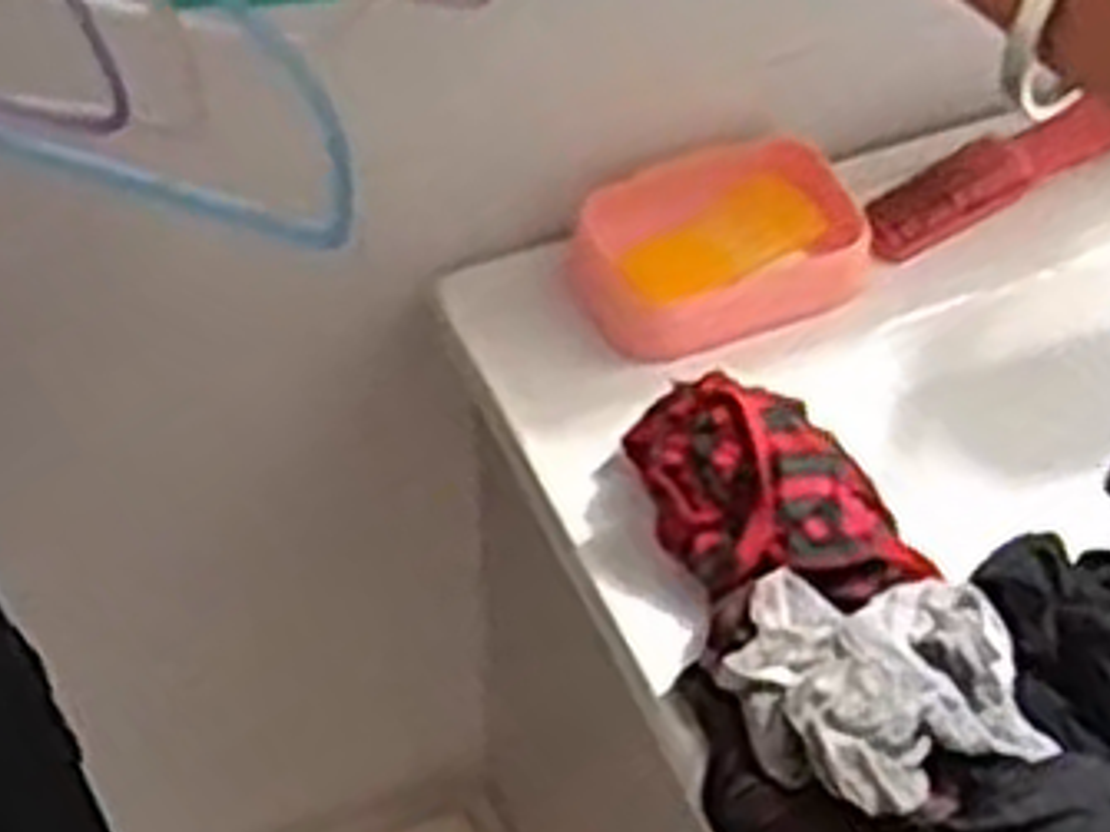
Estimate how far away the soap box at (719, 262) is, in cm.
91.9
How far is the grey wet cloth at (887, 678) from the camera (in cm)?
74.6
